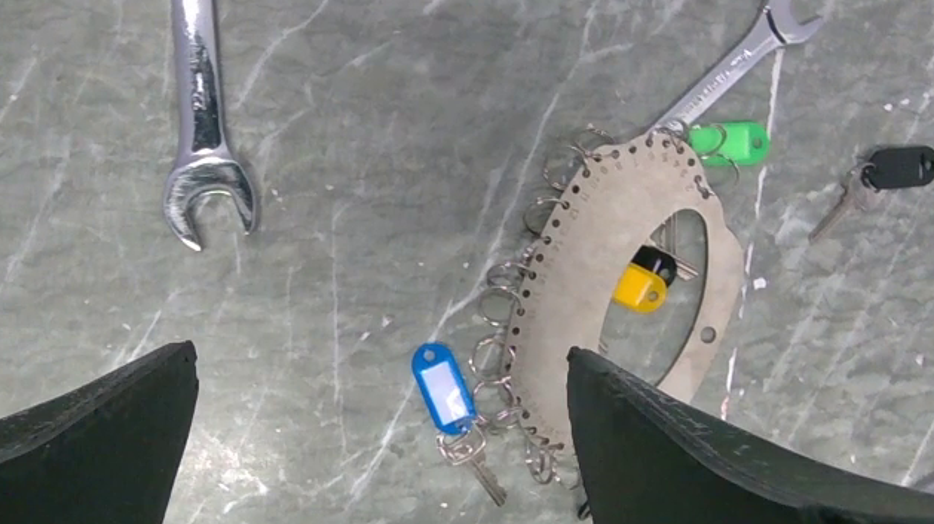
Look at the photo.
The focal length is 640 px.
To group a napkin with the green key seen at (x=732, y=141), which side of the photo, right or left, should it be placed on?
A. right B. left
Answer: A. right
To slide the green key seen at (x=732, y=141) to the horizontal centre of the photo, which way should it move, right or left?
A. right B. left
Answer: B. left
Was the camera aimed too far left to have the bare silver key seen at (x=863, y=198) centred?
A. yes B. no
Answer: A. yes
